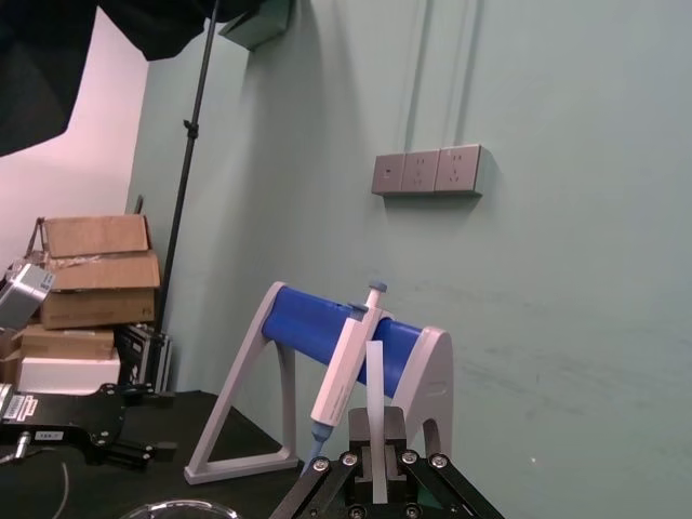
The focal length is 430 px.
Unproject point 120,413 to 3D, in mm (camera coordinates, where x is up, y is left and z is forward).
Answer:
(-149, 232, 427)

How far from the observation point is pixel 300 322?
1.714ft

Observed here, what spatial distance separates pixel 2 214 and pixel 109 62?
3.201 feet

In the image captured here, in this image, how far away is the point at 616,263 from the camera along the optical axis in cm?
62.0

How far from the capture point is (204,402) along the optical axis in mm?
819

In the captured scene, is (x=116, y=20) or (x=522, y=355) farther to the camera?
(x=116, y=20)

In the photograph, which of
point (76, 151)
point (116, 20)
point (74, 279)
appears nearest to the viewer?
point (116, 20)

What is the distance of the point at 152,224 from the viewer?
2100 millimetres

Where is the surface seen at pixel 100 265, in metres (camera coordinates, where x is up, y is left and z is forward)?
(0.004, 0.990, 1.674)

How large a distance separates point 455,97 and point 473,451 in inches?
26.63

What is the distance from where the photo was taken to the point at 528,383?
0.69 meters

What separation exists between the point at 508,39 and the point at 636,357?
59.6 cm

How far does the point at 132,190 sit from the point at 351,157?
1818 mm

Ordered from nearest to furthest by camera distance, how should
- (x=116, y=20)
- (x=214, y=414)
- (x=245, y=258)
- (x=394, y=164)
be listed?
1. (x=214, y=414)
2. (x=394, y=164)
3. (x=116, y=20)
4. (x=245, y=258)

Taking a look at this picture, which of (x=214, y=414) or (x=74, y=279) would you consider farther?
(x=74, y=279)

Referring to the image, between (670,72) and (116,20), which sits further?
(116,20)

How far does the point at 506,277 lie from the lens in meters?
0.74

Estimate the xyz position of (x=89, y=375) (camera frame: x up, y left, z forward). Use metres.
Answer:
(-0.413, 0.986, 1.595)

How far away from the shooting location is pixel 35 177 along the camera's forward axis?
217.3 centimetres

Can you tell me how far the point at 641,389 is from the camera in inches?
22.78

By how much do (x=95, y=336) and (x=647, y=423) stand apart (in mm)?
1763

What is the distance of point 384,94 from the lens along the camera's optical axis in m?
1.01

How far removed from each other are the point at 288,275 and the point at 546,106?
76.5 centimetres
